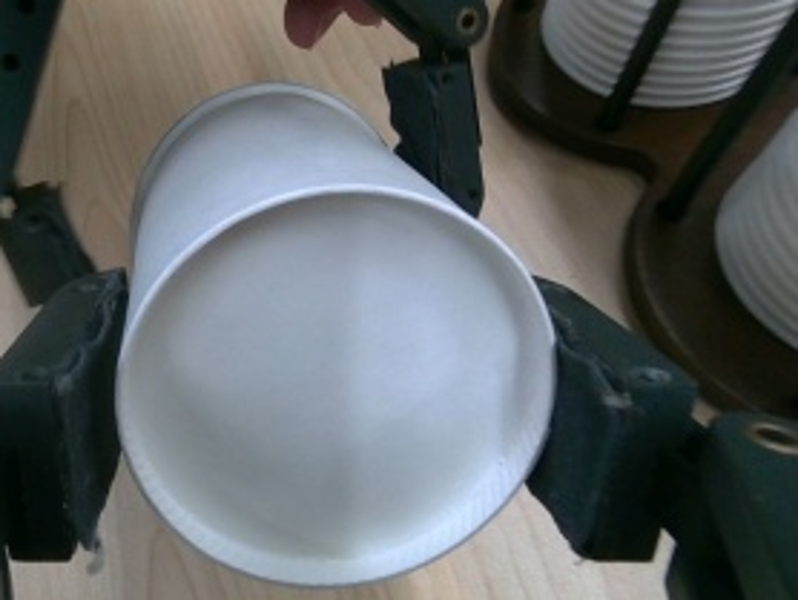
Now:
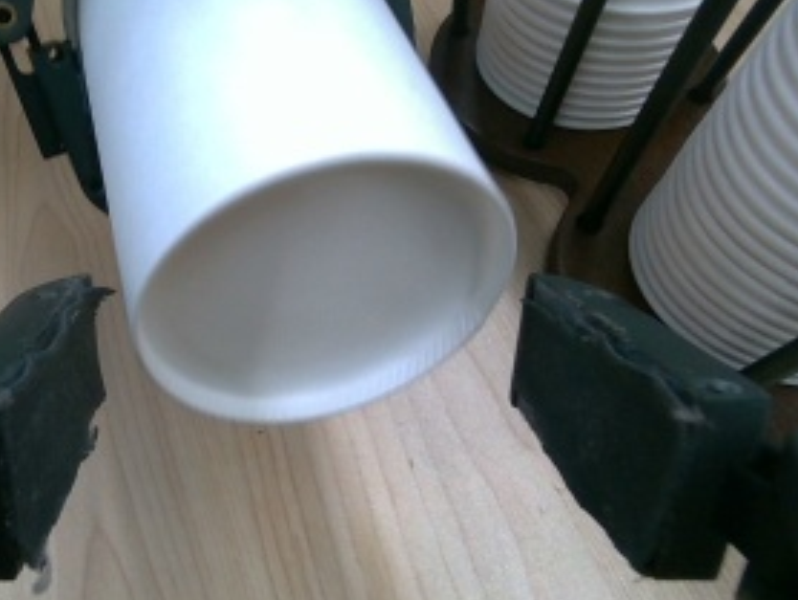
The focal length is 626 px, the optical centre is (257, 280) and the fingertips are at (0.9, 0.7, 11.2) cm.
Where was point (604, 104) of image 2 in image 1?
[693, 80]
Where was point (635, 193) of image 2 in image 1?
[725, 177]
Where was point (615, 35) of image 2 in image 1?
[709, 6]
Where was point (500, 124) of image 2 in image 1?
[570, 104]
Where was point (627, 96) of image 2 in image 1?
[722, 69]
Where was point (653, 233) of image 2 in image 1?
[746, 222]
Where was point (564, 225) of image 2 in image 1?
[641, 212]
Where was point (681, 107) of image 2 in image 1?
[782, 85]
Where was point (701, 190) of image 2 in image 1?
out of view
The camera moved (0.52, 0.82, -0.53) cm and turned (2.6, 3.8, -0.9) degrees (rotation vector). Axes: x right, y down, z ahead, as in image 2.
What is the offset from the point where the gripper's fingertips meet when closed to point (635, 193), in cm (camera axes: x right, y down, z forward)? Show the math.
Match in image 1: (725, 177)
Lens distortion: small
Corrected for the turn = (725, 177) rotated by (-2.6, -3.8, 0.9) degrees = (662, 217)
Shift in x = 662 − 635 = 27 px
Pixels from centre = 662 − 257 = 405 px
Depth = (focal length × move right − pixels from centre × move ahead) ÷ shift = (626 × 0.52 − 405 × (-0.53)) ÷ 27 = (325.52 − (-214.65)) ÷ 27 = 540.17 ÷ 27 = 20.0 cm
Right of the camera = (x − centre x) × depth ÷ focal length = (635 − 257) × 20.0 ÷ 626 = 12.1 cm
Down from the camera = (y − centre y) × depth ÷ focal length = (193 − 280) × 20.0 ÷ 626 = -2.8 cm
From the fingertips = (right, down, depth) − fingertips = (12.1, -2.8, 20.0) − (0.9, 0.7, 11.2) = (11.2, -3.5, 8.8) cm
Would the fingertips close on that exact spot? no
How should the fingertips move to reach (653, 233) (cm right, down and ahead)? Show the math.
Match in image 1: (746, 222)
Lens distortion: small
Corrected for the turn = (746, 222) rotated by (-2.6, -3.8, 0.9) degrees = (682, 260)
Shift in x = 682 − 653 = 29 px
Pixels from centre = 682 − 257 = 425 px
Depth = (focal length × move right − pixels from centre × move ahead) ÷ shift = (626 × 0.52 − 425 × (-0.53)) ÷ 29 = (325.52 − (-225.25)) ÷ 29 = 550.77 ÷ 29 = 19.0 cm
Right of the camera = (x − centre x) × depth ÷ focal length = (653 − 257) × 19.0 ÷ 626 = 12.0 cm
Down from the camera = (y − centre y) × depth ÷ focal length = (233 − 280) × 19.0 ÷ 626 = -1.4 cm
From the fingertips = (right, down, depth) − fingertips = (12.0, -1.4, 19.0) − (0.9, 0.7, 11.2) = (11.1, -2.1, 7.8) cm
Would the fingertips close on that exact spot? no
